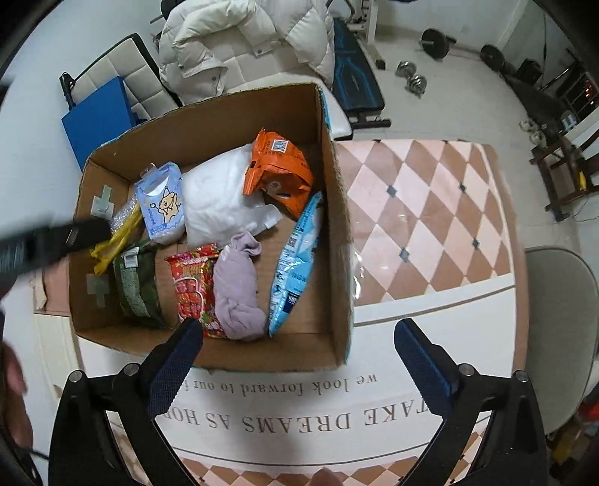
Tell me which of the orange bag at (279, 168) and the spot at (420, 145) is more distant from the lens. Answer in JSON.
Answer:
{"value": "spot at (420, 145)"}
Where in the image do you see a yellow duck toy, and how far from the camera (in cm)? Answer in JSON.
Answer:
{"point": null, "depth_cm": null}
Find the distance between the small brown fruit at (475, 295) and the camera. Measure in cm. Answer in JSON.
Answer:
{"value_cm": null}
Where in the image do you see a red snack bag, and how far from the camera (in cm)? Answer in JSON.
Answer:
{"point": [192, 283], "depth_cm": 23.0}
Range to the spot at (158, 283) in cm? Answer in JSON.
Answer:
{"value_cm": 27.2}
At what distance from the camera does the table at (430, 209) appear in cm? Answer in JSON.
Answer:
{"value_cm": 25.5}
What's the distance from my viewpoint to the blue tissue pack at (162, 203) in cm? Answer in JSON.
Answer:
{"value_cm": 25.5}
